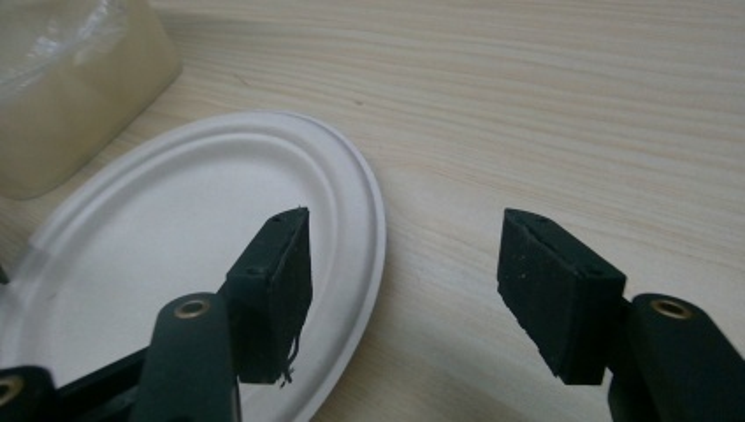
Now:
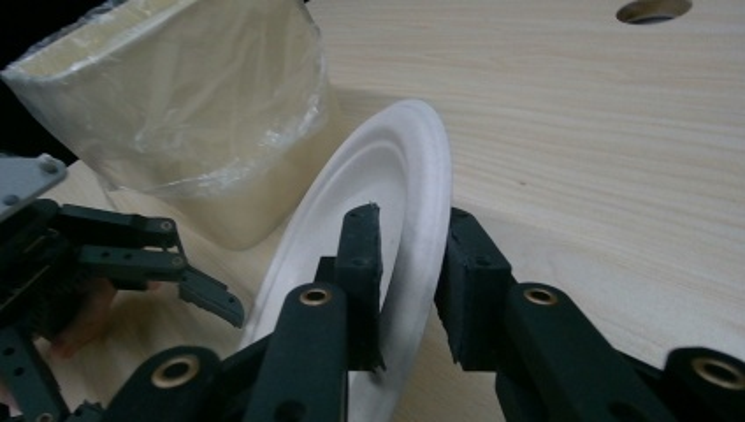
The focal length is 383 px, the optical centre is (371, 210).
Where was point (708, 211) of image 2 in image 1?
[521, 119]
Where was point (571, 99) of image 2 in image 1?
[414, 21]
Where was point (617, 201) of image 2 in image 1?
[446, 114]
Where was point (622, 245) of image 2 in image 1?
[447, 155]
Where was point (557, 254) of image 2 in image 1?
[387, 168]
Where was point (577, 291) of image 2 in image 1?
[402, 202]
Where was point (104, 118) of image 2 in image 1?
out of view
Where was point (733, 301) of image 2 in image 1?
[533, 196]
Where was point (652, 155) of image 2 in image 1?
[480, 71]
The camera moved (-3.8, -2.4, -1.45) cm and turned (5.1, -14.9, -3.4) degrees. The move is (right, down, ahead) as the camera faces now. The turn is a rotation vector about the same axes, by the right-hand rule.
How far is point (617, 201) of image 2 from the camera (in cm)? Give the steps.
Same point in image 1: (446, 114)
Lens distortion: small
Without the rotation = (446, 114) rotated by (-5.1, 14.9, 3.4) degrees = (560, 151)
Shift in x = 560 - 617 = -57 px
Pixels from centre = 560 - 371 = 189 px
Depth = (focal length · move right - pixels from centre · move ahead) / shift = (383 · (-3.8) - 189 · (-1.45)) / (-57) = (-1455.4 - (-274.05)) / (-57) = -1181.35 / (-57) = 20.7 cm
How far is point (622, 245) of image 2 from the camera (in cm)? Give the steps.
Same point in image 1: (447, 155)
Lens distortion: small
Without the rotation = (447, 155) rotated by (-5.1, 14.9, 3.4) degrees = (560, 194)
Shift in x = 560 - 622 = -62 px
Pixels from centre = 560 - 371 = 189 px
Depth = (focal length · move right - pixels from centre · move ahead) / shift = (383 · (-3.8) - 189 · (-1.45)) / (-62) = (-1455.4 - (-274.05)) / (-62) = -1181.35 / (-62) = 19.1 cm
